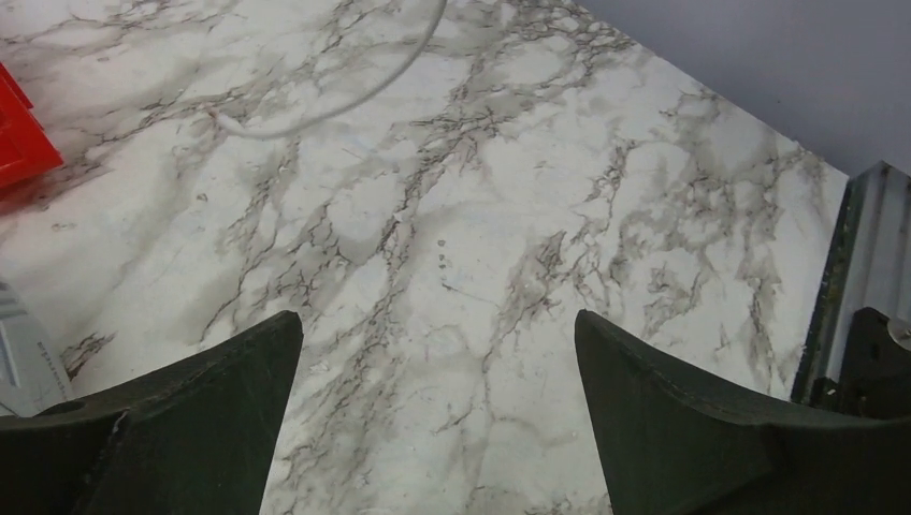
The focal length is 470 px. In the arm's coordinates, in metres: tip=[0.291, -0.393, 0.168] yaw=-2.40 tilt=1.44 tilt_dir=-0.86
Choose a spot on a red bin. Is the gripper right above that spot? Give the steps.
Red bin: at (29, 156)
Spot straight below the gripper: (393, 427)
Offset right in the picture ≈ -0.224 m
Offset up in the picture ≈ 0.133 m
Picture right, in the arm's axes = (cos(yaw), sin(yaw)) = (cos(-2.40), sin(-2.40)) = (-0.737, -0.675)
Picture up, in the arm's axes = (-sin(yaw), cos(yaw)) = (0.675, -0.737)
Move = offset right * picture right + offset up * picture up = -0.224 * (-0.737, -0.675) + 0.133 * (0.675, -0.737) = (0.255, 0.053) m
New position = tip + move = (0.291, -0.393) + (0.255, 0.053) = (0.546, -0.340) m
Length of the move = sqrt(0.255^2 + 0.053^2) = 0.260 m
Lined up (within 0.02 m)? 0.260 >= 0.02, so no
